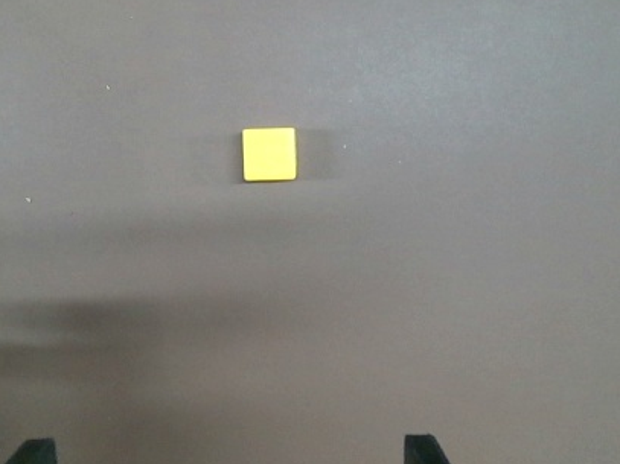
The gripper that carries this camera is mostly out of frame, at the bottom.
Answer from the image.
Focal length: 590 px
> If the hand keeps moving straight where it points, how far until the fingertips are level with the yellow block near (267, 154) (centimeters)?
43.7 cm
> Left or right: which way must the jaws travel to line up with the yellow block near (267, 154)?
right
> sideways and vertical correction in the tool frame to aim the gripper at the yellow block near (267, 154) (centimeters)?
1.2 cm right, 8.7 cm up
